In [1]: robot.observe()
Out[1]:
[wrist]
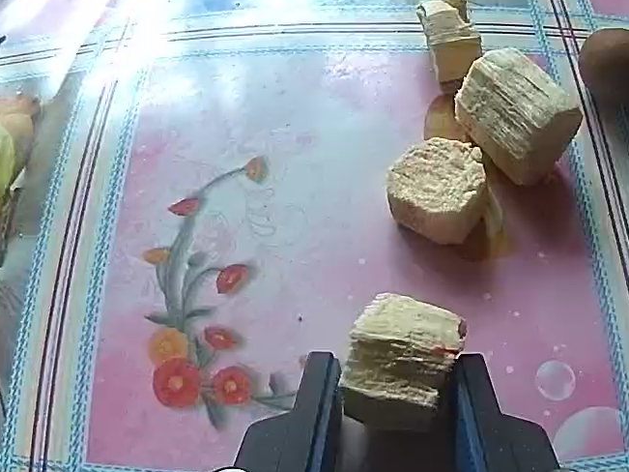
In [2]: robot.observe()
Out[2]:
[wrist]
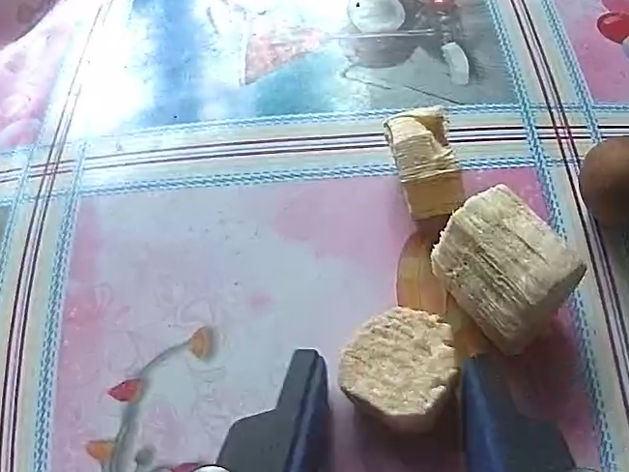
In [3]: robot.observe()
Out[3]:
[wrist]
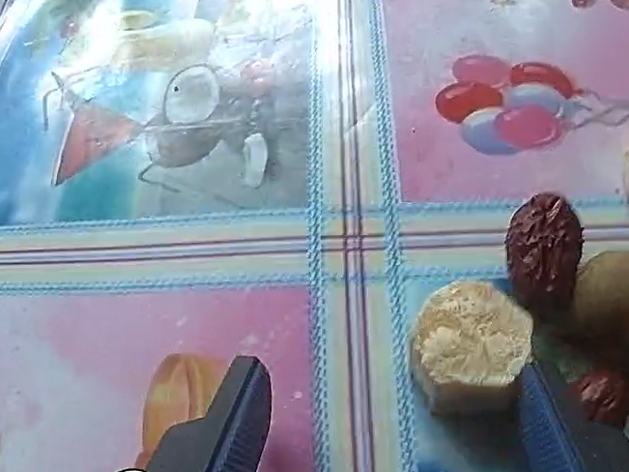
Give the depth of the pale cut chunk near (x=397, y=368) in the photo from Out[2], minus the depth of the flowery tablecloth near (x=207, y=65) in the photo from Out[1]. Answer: -6 cm.
